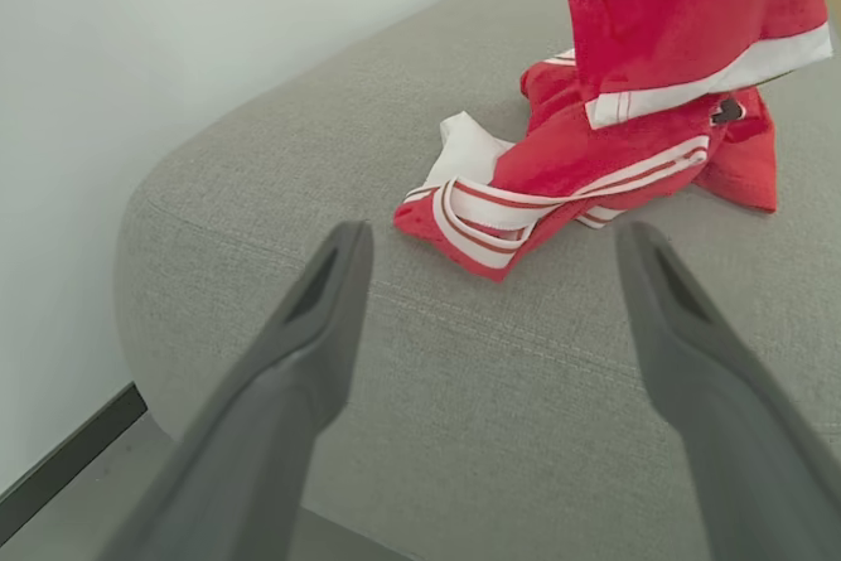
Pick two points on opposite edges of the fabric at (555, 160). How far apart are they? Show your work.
Physical span: about 23.6 cm
Endpoints: (406, 198), (764, 107)
Apparent span = sqrt((764 - 406)^2 + (198 - 107)^2) = 369 px
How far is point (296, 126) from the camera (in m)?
0.458
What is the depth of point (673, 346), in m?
0.086
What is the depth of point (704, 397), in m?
0.080
